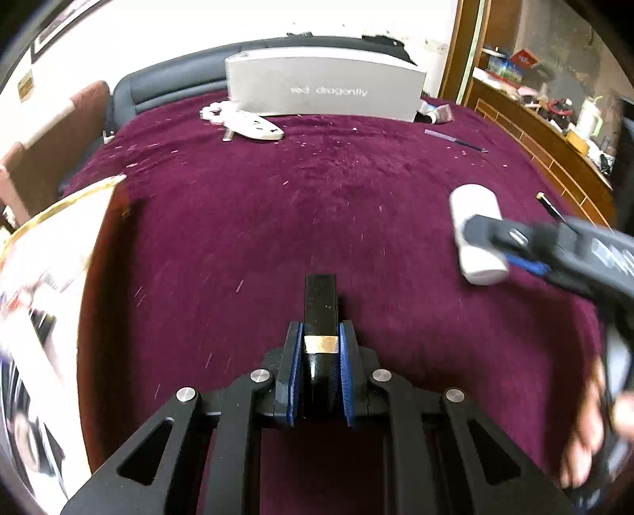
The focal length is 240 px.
Query: Compute the norm of the vector from the surface at [322, 330] to the surface at [155, 364]. Use cm. Roughly is fine. Just the number.
Result: 11
Query: Which one is less deep in the scene, the surface at [382, 70] or the surface at [322, 330]?
Result: surface at [322, 330]
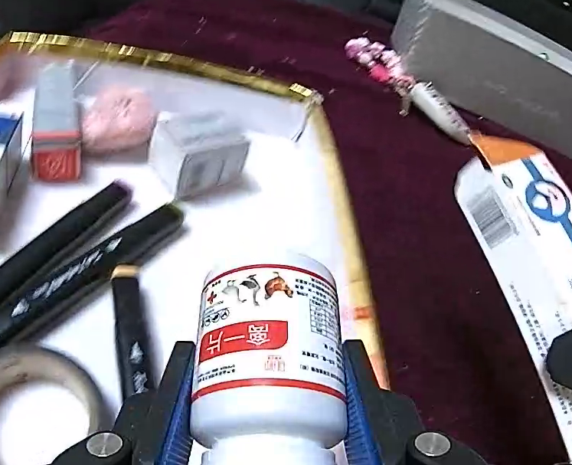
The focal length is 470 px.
Query: Compute the norm of the vector from the surface at [502, 196] to the surface at [341, 73]. Use cm. Roughly is fine. Just the number.
Result: 34
Query: Which one is less deep in the scene, the surface at [293, 182] or the surface at [188, 276]?
Result: surface at [188, 276]
